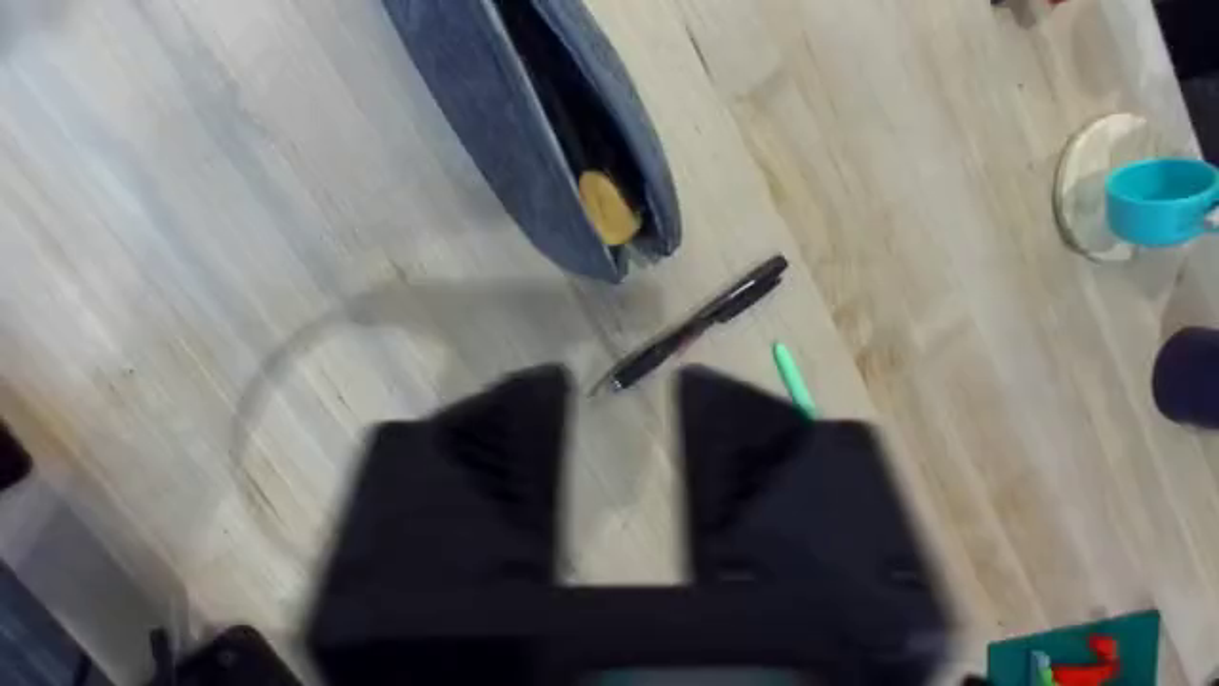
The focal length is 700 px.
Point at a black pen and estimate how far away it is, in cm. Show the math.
Location: (734, 302)
Endpoints: (606, 388), (786, 263)
Size in pixels = √((786 − 606)² + (388 − 263)²) = 219 px
Physical size ≈ 13.3 cm
Distance from the camera = focal length × physical size / size in pixels = 700 × 13.3 / 219 = 42.5 cm
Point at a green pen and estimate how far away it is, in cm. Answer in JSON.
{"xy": [789, 372], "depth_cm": 43.9}
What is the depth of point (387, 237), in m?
0.37
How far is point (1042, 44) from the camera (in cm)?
46.1
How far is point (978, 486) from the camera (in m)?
0.49
